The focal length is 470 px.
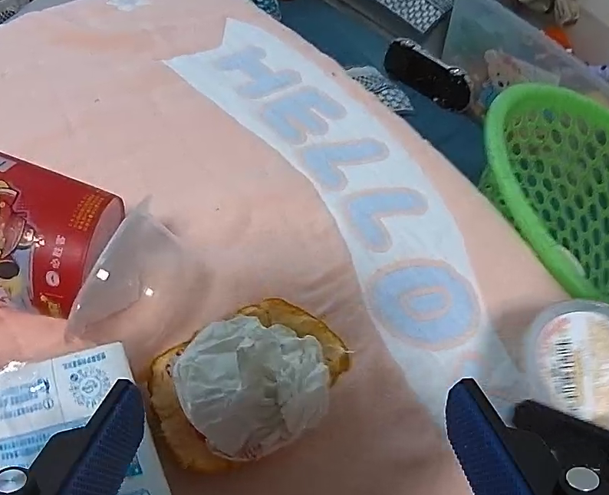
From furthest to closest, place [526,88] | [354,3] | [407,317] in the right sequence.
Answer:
[354,3] → [526,88] → [407,317]

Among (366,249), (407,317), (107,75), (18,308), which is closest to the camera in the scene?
(18,308)

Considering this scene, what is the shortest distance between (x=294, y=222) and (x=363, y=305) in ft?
0.192

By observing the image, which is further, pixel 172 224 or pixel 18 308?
pixel 172 224

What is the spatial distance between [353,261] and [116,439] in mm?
167

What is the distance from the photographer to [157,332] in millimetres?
202

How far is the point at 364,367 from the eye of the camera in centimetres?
20.9

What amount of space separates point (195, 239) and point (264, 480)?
4.81 inches

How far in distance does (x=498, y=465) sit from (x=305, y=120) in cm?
26.2

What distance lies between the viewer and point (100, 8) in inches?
14.62

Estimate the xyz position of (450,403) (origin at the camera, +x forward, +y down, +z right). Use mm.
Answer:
(112, 39, 37)

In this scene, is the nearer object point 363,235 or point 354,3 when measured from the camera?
point 363,235

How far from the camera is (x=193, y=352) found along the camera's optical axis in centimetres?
13.7

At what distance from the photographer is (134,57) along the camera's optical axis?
32.7 centimetres

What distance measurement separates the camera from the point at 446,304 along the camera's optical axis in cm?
23.7

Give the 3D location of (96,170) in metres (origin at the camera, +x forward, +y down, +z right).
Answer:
(0.253, -0.045, -0.120)

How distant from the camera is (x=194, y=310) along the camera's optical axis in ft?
0.694

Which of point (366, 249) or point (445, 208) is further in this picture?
point (445, 208)

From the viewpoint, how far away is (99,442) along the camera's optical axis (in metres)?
0.085

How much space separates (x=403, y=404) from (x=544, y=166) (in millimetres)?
343

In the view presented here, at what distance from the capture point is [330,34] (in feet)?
3.215

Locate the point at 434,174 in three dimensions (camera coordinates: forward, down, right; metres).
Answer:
(0.292, -0.047, 0.083)

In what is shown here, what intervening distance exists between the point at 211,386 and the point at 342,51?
36.56 inches
